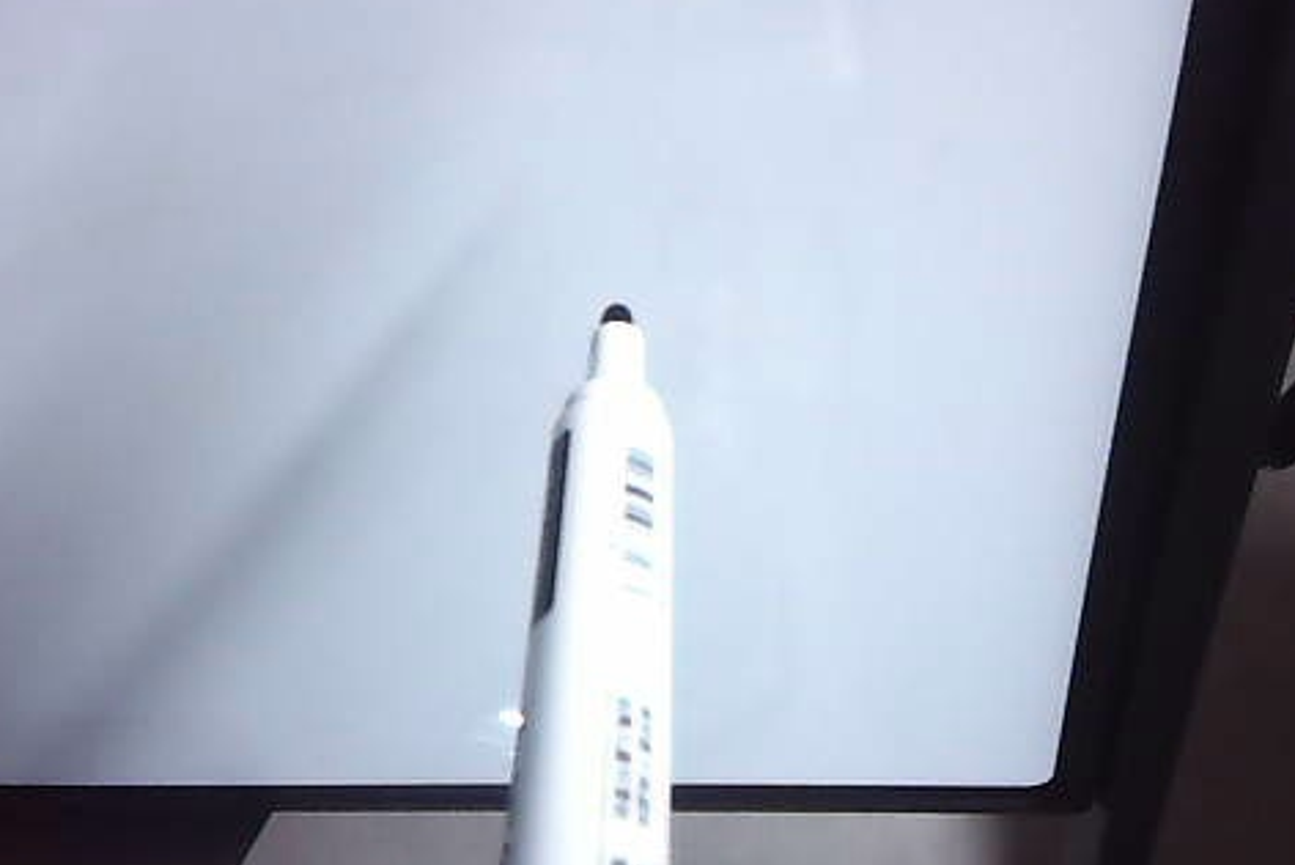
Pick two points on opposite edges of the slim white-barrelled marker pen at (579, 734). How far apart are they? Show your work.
Real size: about 1.4 cm
Endpoints: (521, 725), (671, 748)
Apparent size = sqrt((671 - 521)^2 + (748 - 725)^2) = 152 px
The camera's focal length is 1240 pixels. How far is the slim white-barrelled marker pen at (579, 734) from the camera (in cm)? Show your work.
Distance = focal length * real size / apparent size = 1240 * 1.4 / 152 = 11.4 cm
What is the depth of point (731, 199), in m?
0.323
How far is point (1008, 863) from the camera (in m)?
1.273
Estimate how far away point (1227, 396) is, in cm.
33.5
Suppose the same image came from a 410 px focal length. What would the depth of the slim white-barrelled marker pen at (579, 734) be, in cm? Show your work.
Distance = focal length * real size / apparent size = 410 * 1.4 / 152 = 3.8 cm
